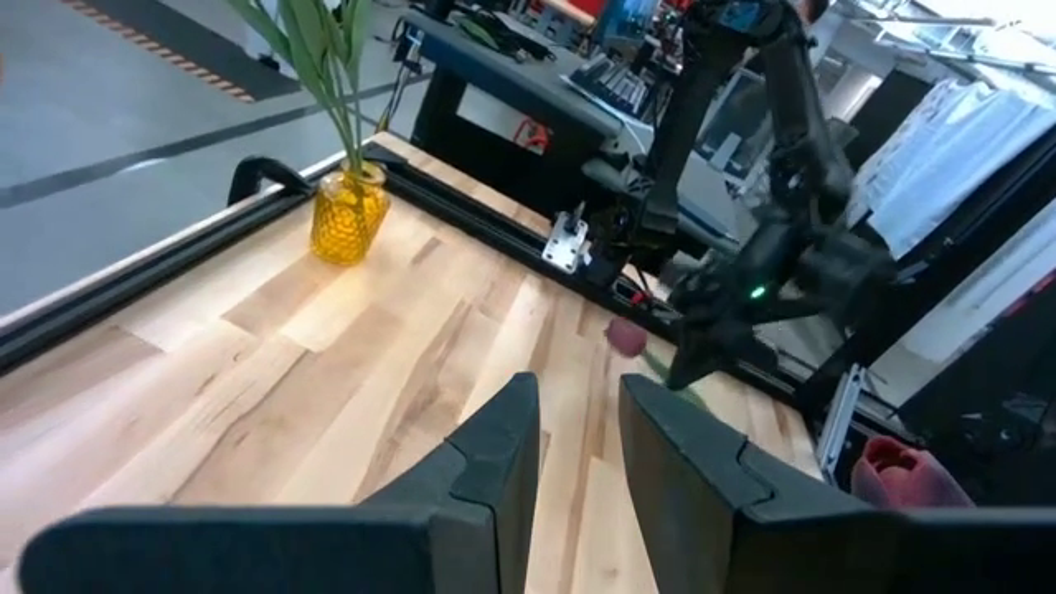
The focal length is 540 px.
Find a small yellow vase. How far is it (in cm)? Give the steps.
Position in the image: (350, 195)
Opposite edges: (346, 265), (353, 174)
Apparent span = √((353 - 346)² + (265 - 174)²) = 91 px
Real span ≈ 9.6 cm
Depth = focal length · real span / apparent span = 540 · 9.6 / 91 = 57.0 cm
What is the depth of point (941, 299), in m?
0.656
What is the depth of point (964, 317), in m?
4.052
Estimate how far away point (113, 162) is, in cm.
187.2
